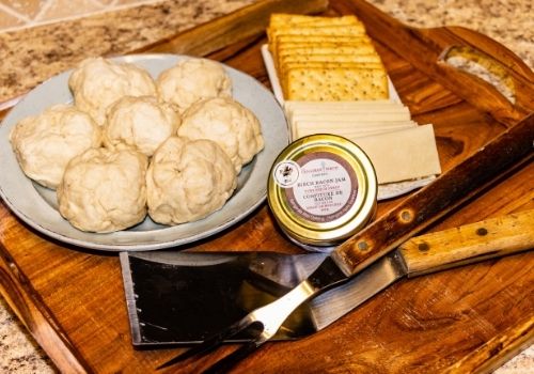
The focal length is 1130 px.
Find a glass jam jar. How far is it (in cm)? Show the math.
Pixel: (322, 190)
Opposite edges: (309, 249), (334, 136)
Span in the image = sqrt((334 - 309)**2 + (249 - 136)**2) = 116 px
Physical span ~ 7.5 cm
Depth = focal length * physical span / span in the image = 1130 * 7.5 / 116 = 73.1 cm
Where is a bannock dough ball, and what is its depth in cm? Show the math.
Pixel: (52, 142)
Opposite edges: (19, 164), (91, 118)
Span in the image = sqrt((91 - 19)**2 + (164 - 118)**2) = 85 px
Physical span ~ 5.5 cm
Depth = focal length * physical span / span in the image = 1130 * 5.5 / 85 = 73.1 cm
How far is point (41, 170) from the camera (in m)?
0.73
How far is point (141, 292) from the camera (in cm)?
68.0
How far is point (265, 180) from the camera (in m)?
0.74
